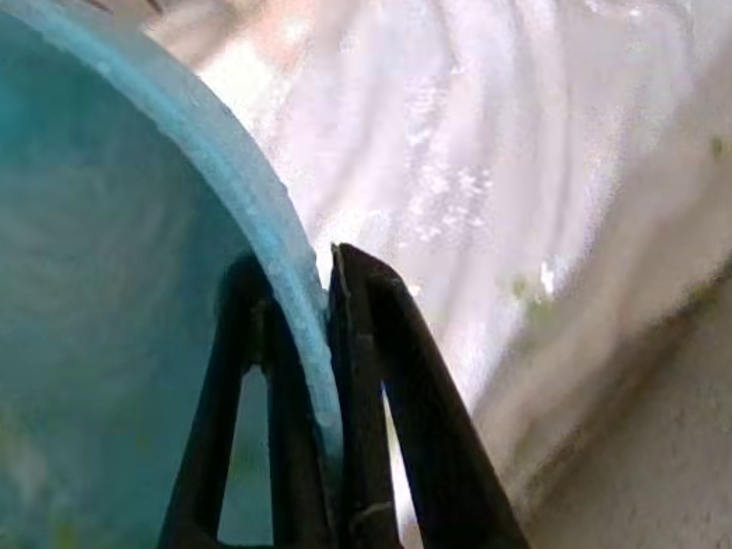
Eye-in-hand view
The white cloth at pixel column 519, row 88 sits 0.365 meters from the camera.
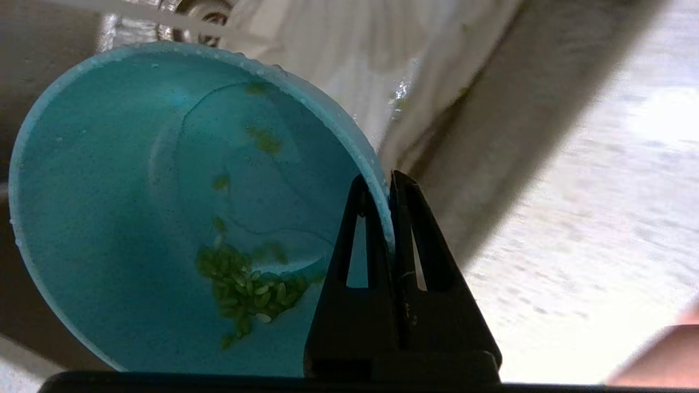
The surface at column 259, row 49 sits 0.351 meters from the camera.
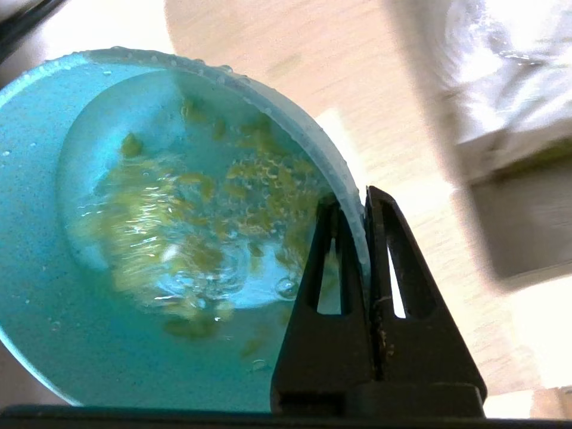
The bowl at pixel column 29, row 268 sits 0.140 meters from the camera.
